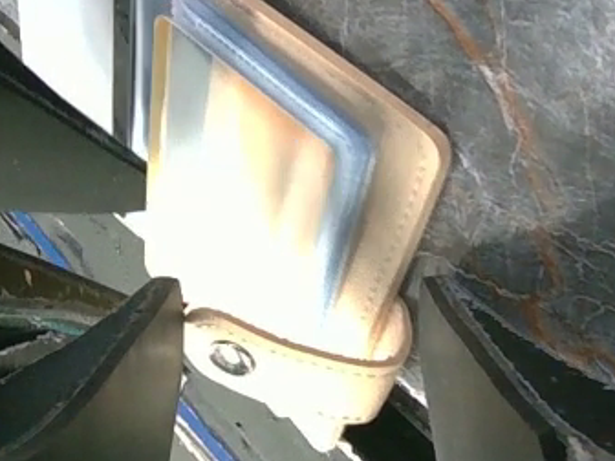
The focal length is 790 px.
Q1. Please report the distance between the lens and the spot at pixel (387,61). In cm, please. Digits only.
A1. 13.9

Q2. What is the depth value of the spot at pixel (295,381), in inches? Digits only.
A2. 7.0

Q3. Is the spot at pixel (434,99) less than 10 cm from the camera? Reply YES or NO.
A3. NO.

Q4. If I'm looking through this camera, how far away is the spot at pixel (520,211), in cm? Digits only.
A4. 12.9

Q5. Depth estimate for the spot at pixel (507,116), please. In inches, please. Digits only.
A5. 4.9

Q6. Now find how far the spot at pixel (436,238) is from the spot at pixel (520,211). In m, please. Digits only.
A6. 0.021

